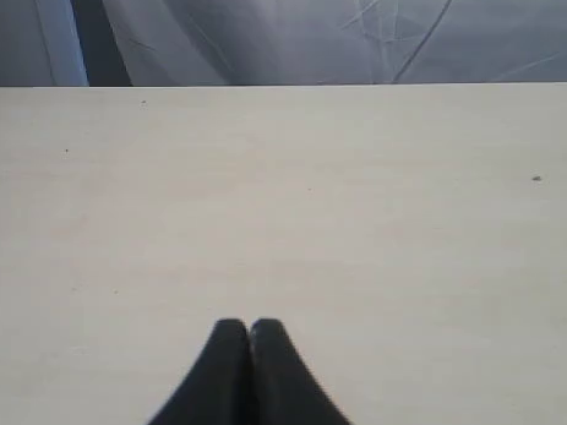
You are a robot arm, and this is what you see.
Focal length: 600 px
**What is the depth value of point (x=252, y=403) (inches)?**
Somewhere near 3.8 inches.

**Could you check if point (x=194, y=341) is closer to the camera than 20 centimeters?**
No.

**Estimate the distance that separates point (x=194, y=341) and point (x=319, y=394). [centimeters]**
My estimate is 27.5 centimeters.

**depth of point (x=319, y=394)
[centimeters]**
I'd say 9.0 centimeters.

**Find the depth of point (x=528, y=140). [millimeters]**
It's 556 millimeters away.

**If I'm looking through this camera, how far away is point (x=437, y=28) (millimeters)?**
Maybe 764 millimeters.

